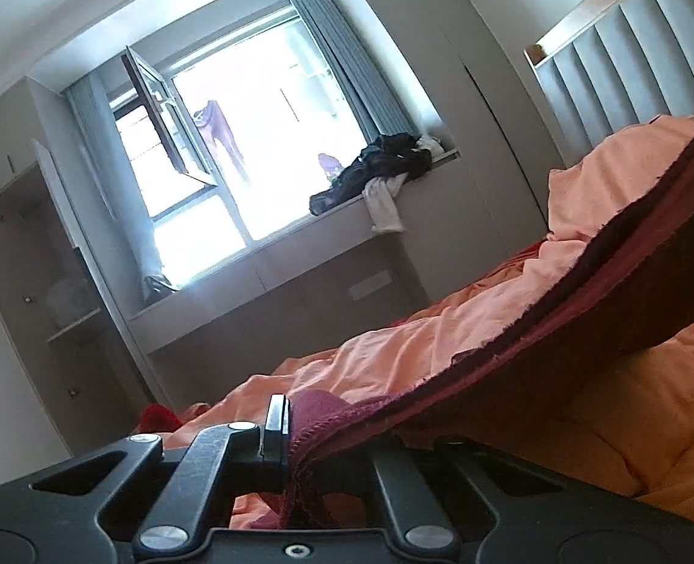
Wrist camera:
Estimate depth: pixel (113,394).
(A) 2.38m
(B) 4.01m
(A)
how far apart pixel (419,354) and pixel (26,206)
(A) 3.58m
(B) 2.52m
(B)
Say how far pixel (167,404) is from pixel (237,333).
(A) 0.50m
(B) 0.35m
(C) 0.70m
(D) 0.25m
(C)
Estimate the camera's range to pixel (147,271).
(A) 1.27m
(B) 2.25m
(C) 3.98m
(D) 0.72m
(B)
What's the range from the camera to pixel (419,354)?
(A) 0.42m
(B) 3.38m
(C) 0.84m
(D) 1.68m
(C)
Between pixel (167,404) and pixel (237,333), what's closest to the camera?
(A) pixel (167,404)
(B) pixel (237,333)
(A)
How far off is pixel (26,206) from whoever took this picture?
(A) 2.20m
(B) 1.51m
(C) 3.21m
(D) 4.67m
(A)
